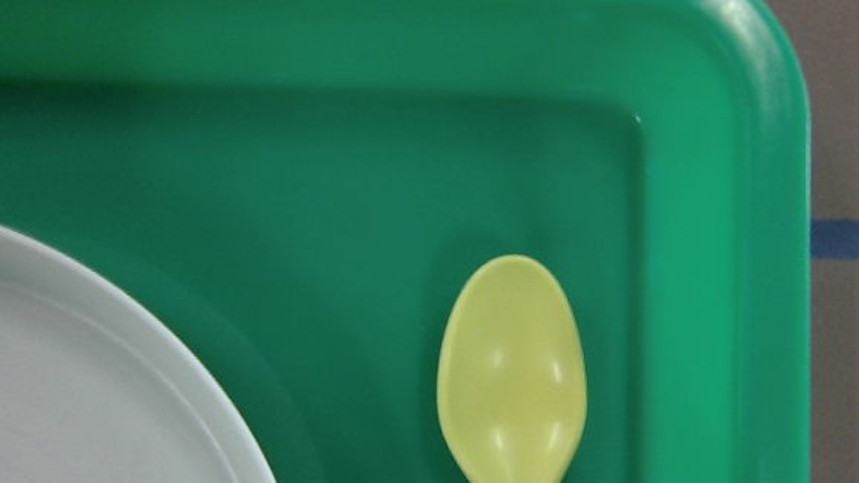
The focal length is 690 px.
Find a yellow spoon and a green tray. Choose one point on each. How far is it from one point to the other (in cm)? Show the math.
Yellow spoon: pixel (510, 388), depth ~ 15.4 cm
Green tray: pixel (286, 130), depth ~ 16.4 cm
Difference in the image plane ~ 8.0 cm
Depth difference = 16.4 - 15.4 = 1.0 cm
Distance = sqrt(difference in the image plane**2 + depth difference**2) = sqrt(8.0**2 + 1.0**2) = 8.1 cm
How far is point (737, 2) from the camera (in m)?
0.137
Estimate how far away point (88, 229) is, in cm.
16.0
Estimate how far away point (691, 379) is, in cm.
15.2
